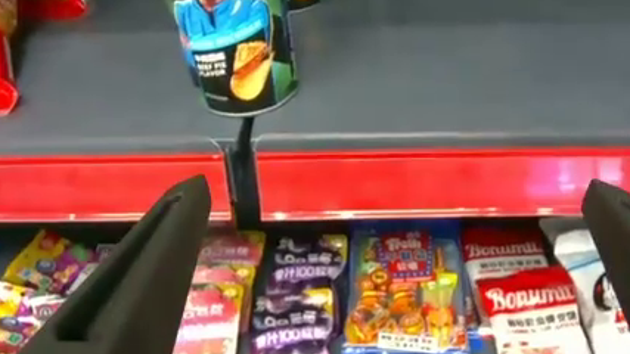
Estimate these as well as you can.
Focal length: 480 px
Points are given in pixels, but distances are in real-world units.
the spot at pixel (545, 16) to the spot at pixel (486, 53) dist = 7.9 centimetres
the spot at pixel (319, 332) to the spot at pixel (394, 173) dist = 40.4 centimetres
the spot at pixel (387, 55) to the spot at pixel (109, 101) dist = 18.9 centimetres
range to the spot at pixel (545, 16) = 37.6 centimetres
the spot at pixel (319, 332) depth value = 62.2 centimetres
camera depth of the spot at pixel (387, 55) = 34.9 centimetres
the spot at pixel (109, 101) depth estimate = 33.7 centimetres
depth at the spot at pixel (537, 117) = 28.3 centimetres
